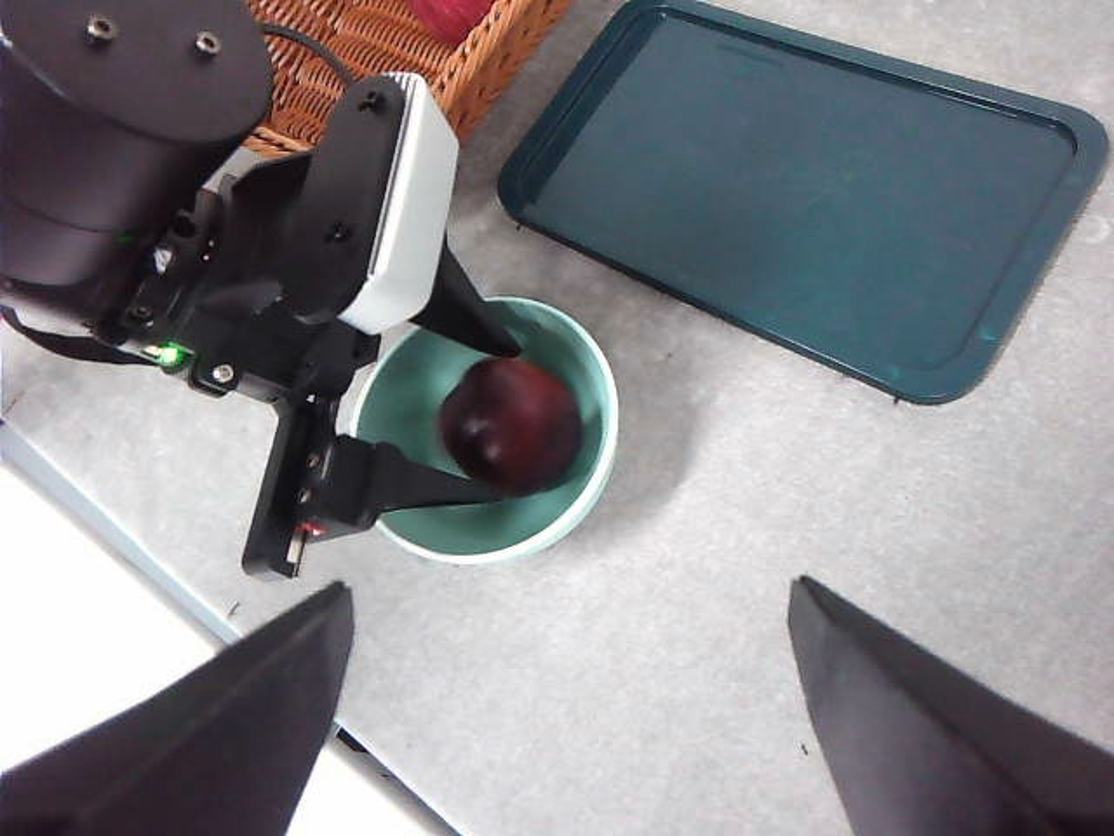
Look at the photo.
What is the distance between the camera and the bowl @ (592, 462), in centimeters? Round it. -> about 34 cm
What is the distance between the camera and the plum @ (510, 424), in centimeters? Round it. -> about 32 cm
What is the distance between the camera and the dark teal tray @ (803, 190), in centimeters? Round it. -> about 39 cm
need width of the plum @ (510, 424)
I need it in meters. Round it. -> about 0.06 m
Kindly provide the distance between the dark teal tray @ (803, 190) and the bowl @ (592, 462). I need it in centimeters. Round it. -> about 18 cm
